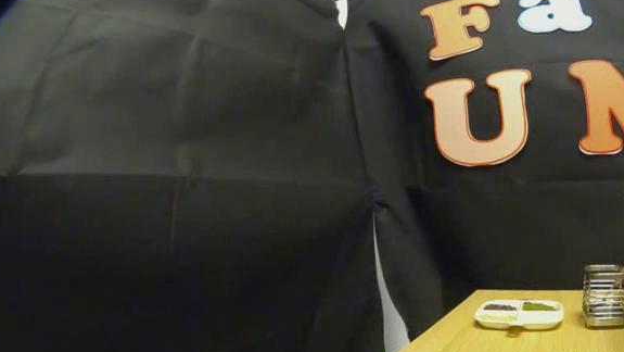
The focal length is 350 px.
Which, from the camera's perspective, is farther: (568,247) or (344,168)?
(344,168)

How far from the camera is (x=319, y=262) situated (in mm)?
842

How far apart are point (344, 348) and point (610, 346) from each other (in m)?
0.717

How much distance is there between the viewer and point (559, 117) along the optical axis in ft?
2.317

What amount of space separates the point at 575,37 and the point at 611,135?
0.352m

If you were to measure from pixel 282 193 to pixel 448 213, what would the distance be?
1.528 ft

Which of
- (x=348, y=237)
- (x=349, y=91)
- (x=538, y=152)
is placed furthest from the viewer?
(x=349, y=91)

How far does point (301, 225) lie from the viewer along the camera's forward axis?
81.6 cm

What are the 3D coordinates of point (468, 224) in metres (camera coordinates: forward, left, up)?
(0.866, -0.424, -0.145)

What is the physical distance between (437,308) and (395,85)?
33.10 inches

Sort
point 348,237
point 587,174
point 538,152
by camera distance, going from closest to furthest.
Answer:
1. point 587,174
2. point 538,152
3. point 348,237

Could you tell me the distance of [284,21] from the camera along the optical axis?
96.4cm

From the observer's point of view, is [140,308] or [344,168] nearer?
[140,308]

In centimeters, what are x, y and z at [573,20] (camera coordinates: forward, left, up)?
(71.2, -67.5, 57.7)

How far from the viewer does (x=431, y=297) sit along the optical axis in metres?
0.981

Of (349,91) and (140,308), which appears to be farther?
(349,91)

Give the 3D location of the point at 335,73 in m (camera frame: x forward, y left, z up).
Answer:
(1.114, -0.057, 0.385)

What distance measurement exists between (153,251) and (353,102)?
33.37 inches

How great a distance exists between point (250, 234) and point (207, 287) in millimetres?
152

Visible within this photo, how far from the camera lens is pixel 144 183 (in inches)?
21.61

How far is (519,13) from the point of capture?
829 mm

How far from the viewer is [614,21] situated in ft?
2.057

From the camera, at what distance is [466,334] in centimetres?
44.3
